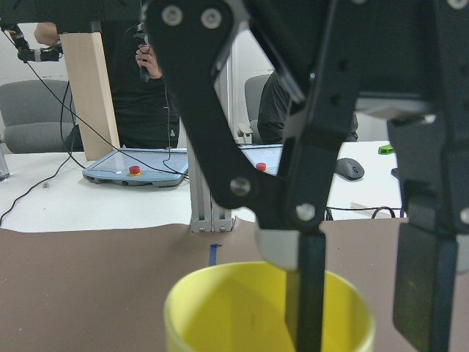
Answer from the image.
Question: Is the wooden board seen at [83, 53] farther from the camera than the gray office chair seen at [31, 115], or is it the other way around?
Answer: The gray office chair is further away.

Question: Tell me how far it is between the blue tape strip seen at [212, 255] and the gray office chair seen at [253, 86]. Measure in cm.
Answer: I'd say 161.5 centimetres.

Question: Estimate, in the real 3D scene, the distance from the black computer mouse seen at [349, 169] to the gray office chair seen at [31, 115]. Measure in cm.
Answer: Roughly 192.5 centimetres.

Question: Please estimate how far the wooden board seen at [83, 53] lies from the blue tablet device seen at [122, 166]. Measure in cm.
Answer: About 36.5 centimetres, straight-line.

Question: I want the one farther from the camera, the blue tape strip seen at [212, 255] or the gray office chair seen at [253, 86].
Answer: the gray office chair

